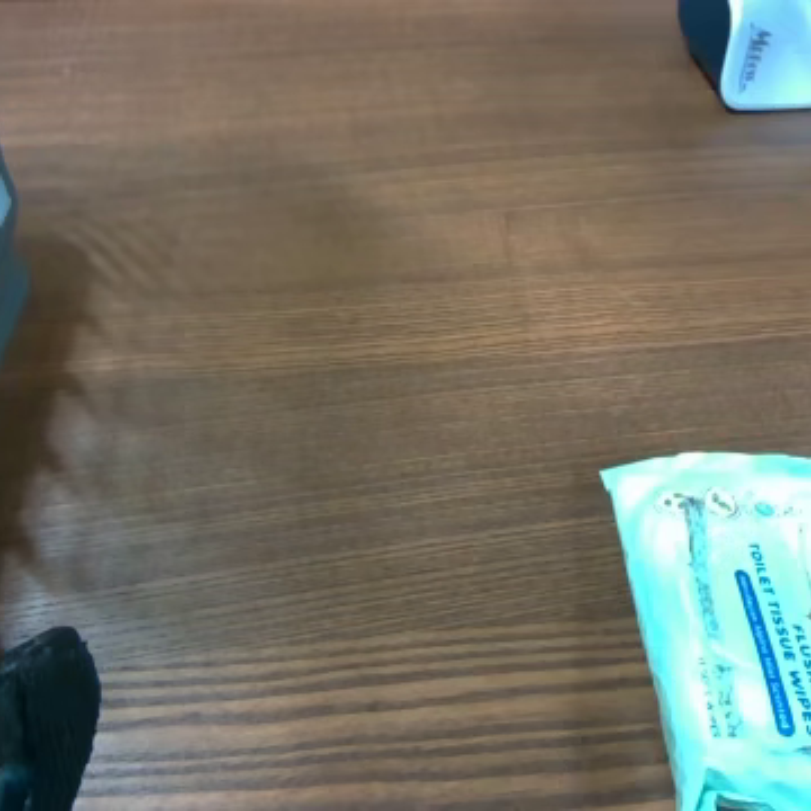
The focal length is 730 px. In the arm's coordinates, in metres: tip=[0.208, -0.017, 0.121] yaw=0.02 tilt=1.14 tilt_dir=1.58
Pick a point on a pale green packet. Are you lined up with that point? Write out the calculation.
Pale green packet: pixel (755, 598)
Going straight down, the gripper lands: below the picture
Offset right in the picture ≈ 0.085 m
Offset up in the picture ≈ 0.057 m
Picture right, in the arm's axes = (cos(yaw), sin(yaw)) = (cos(0.02), sin(0.02)) = (1.000, 0.020)
Picture up, in the arm's axes = (-sin(yaw), cos(yaw)) = (-0.020, 1.000)
Move = offset right · picture right + offset up · picture up = 0.085 · (1.000, 0.020) + 0.057 · (-0.020, 1.000) = (0.084, 0.059) m
New position = tip + move = (0.208, -0.017) + (0.084, 0.059) = (0.292, 0.042) m
Distance to move = √(0.084² + 0.059²) = 0.103 m
Lined up (within 0.02 m)? 0.103 ≥ 0.02, so no
